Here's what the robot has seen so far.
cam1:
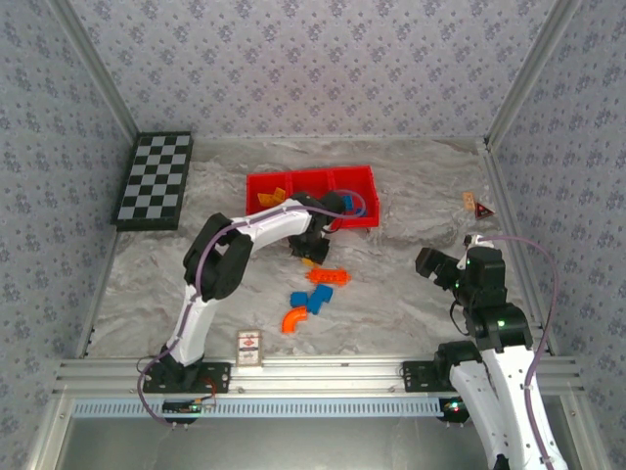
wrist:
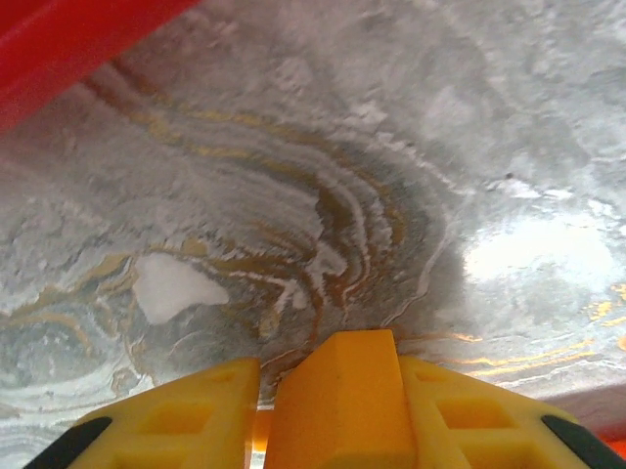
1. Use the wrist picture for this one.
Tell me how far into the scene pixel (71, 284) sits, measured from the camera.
About 0.088 m.
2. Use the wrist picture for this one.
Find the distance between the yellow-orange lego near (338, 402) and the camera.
Looks like 0.069 m.
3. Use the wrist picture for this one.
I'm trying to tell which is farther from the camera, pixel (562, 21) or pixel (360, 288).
Pixel (360, 288).
